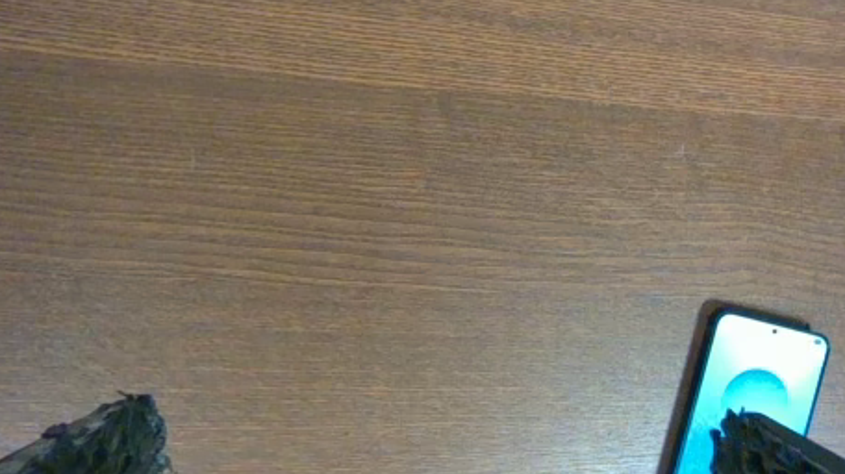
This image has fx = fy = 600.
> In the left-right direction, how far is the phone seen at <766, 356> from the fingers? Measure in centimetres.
Right 18.1 cm
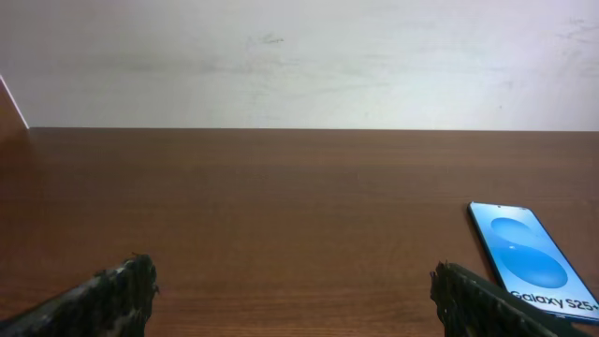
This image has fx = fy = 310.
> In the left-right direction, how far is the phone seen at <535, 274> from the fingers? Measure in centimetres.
Right 23.4 cm
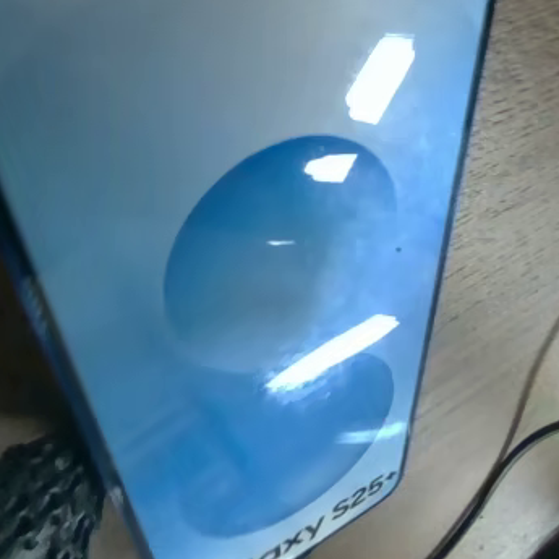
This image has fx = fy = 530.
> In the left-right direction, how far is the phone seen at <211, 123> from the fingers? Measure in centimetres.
Left 1.8 cm
